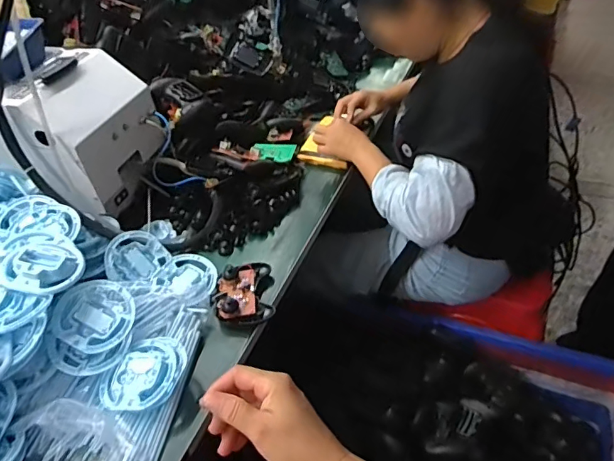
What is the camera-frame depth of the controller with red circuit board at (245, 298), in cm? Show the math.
Edge pixels: (243, 264), (243, 326)
Physical span across the view ≈ 9.9 cm
Span in pixels = 326 − 264 = 62 px
Focal length ≈ 490 px
Distance from the camera = focal length × physical span ÷ span in pixels = 490 × 9.9 ÷ 62 = 78.2 cm
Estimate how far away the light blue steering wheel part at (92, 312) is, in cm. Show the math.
Edge pixels: (51, 317), (134, 316)
Physical span across the view ≈ 11.8 cm
Span in pixels = √((134 − 51)² + (317 − 316)²) = 83 px
Distance from the camera = focal length × physical span ÷ span in pixels = 490 × 11.8 ÷ 83 = 69.7 cm
